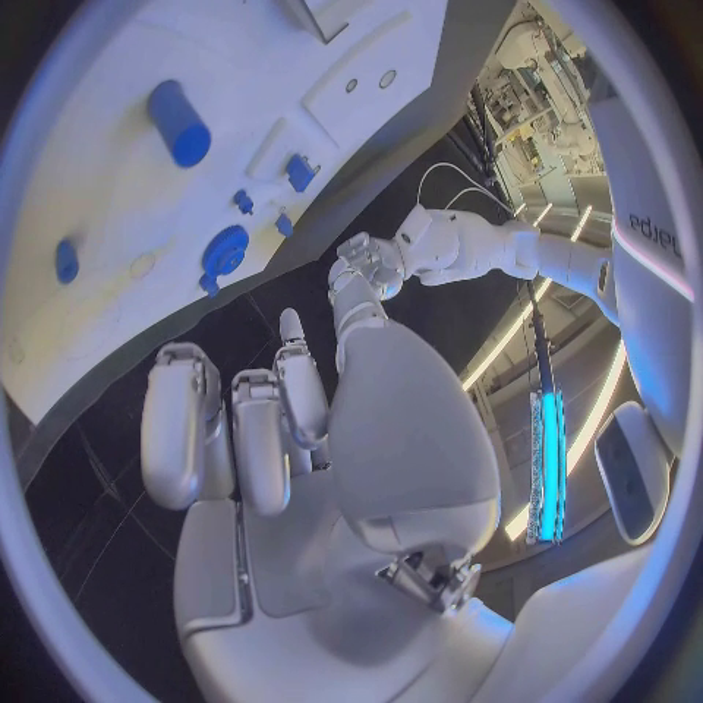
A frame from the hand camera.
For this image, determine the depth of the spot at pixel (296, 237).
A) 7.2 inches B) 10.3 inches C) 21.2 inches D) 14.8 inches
D
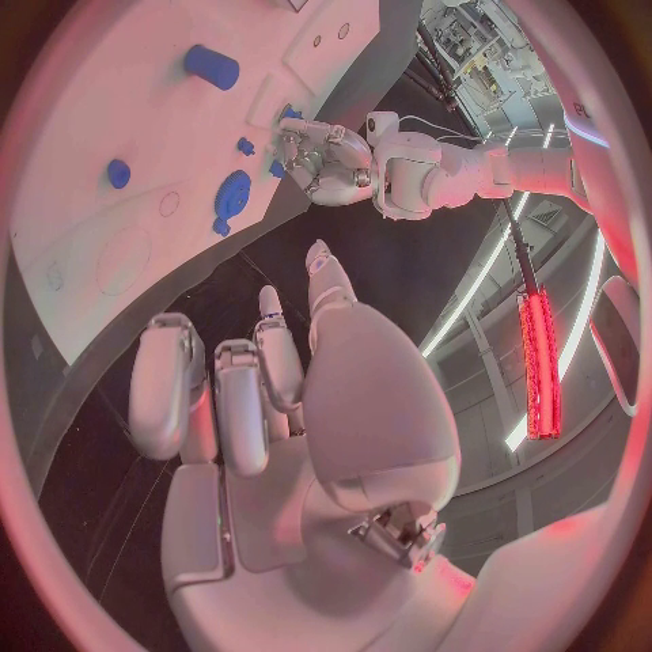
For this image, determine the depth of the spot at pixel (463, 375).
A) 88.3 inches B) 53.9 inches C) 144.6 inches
A
